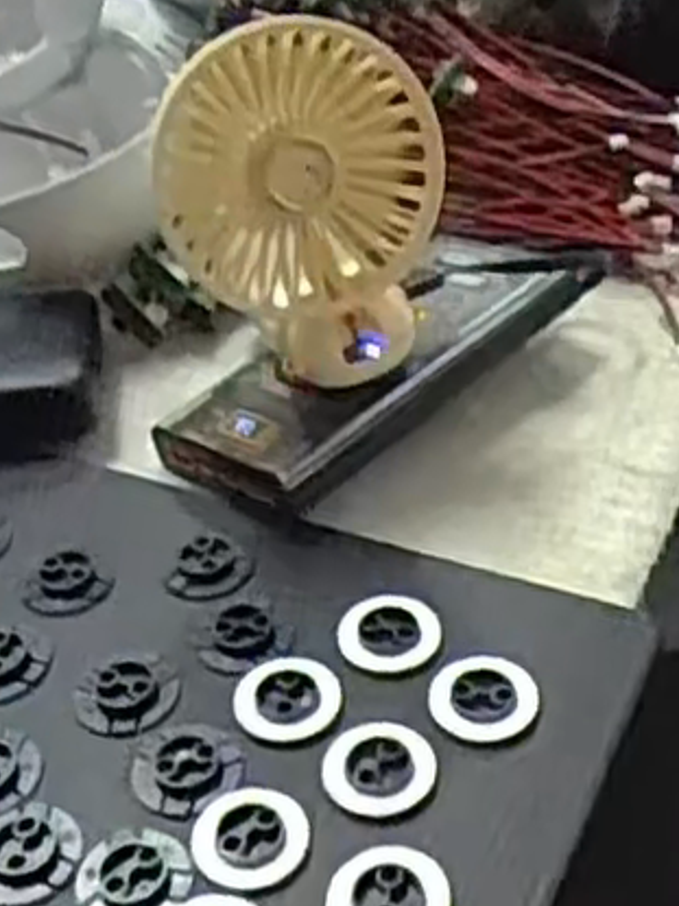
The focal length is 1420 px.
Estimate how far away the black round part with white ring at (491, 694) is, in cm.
37.6
